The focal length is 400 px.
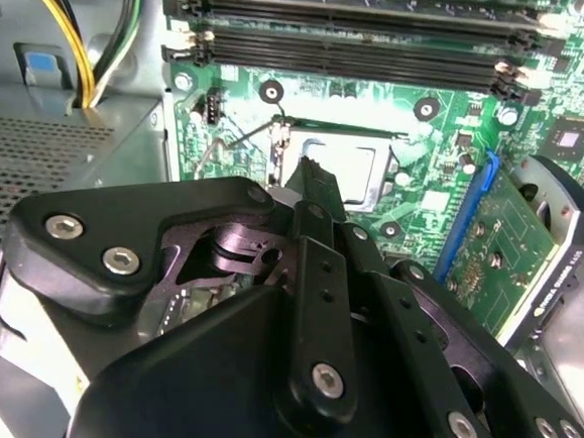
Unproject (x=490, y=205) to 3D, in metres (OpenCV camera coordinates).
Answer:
(0.097, -0.007, 0.197)

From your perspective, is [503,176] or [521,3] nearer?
[521,3]

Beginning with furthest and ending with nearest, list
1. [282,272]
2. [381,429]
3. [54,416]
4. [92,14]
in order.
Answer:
1. [92,14]
2. [54,416]
3. [282,272]
4. [381,429]

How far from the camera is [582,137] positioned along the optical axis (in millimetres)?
194

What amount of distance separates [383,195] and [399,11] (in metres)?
0.102

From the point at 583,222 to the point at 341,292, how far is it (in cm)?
11.1

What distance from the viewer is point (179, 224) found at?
0.090 m

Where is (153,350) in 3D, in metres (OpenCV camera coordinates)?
(-0.022, 0.021, 0.064)

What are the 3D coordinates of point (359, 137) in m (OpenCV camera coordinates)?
(0.034, -0.041, 0.200)

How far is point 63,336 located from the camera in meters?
0.065

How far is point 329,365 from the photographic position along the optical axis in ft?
0.225

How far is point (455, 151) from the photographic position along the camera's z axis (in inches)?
8.10

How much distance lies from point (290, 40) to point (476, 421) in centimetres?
15.7

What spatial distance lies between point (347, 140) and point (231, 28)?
0.076m

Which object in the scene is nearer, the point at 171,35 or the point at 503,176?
the point at 171,35

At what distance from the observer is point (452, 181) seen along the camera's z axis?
0.216 metres

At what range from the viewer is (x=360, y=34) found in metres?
0.174

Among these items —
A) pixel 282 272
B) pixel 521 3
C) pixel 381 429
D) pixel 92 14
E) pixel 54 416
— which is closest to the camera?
pixel 381 429

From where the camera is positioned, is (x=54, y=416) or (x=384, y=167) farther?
(x=384, y=167)

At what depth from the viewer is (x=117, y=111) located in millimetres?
192

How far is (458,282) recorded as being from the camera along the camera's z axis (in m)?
0.224

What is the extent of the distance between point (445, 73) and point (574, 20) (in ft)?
0.175
